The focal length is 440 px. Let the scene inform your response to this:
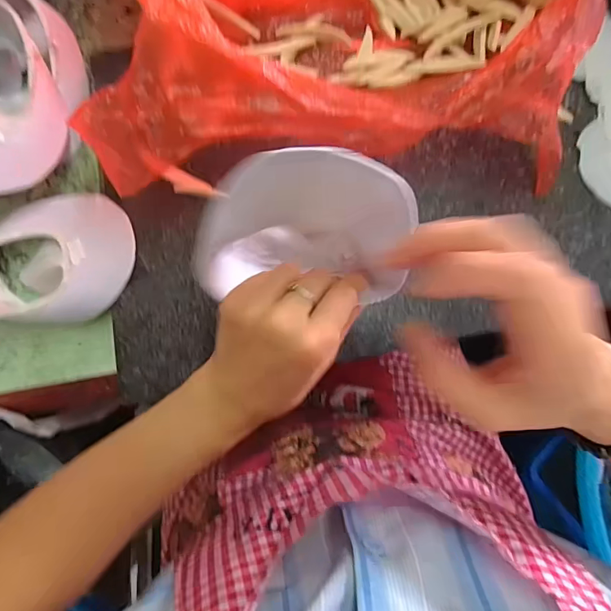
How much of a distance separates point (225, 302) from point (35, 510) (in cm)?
16.5

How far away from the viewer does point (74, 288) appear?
35.7cm

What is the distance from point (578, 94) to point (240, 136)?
1.111 feet

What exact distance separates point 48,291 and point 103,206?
0.09m

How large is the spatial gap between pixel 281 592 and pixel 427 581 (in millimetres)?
76

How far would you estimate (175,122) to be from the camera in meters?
0.30

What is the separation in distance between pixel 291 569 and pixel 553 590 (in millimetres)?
130

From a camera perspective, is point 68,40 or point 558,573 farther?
point 68,40

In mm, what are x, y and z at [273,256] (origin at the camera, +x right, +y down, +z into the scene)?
(-26, -39, 336)

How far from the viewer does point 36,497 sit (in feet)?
0.87

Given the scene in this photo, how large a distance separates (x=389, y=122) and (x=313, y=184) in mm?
149

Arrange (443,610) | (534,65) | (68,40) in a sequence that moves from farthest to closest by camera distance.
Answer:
(68,40), (534,65), (443,610)

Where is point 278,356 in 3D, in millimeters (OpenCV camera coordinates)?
(-16, 28, 255)

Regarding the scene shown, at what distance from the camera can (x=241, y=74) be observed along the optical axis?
11.39 inches

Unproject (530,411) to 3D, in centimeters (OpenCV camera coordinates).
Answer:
(10.0, 4.6, 21.0)

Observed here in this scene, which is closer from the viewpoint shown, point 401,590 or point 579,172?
point 401,590

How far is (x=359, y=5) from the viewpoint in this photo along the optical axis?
16.40 inches

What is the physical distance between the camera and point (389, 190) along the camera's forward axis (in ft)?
0.73

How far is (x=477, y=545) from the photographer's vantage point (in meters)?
0.26

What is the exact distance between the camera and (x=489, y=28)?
40.8 cm

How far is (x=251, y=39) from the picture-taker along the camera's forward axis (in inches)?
16.02

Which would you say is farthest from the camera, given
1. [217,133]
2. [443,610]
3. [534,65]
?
[534,65]

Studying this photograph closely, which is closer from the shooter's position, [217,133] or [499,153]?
[217,133]
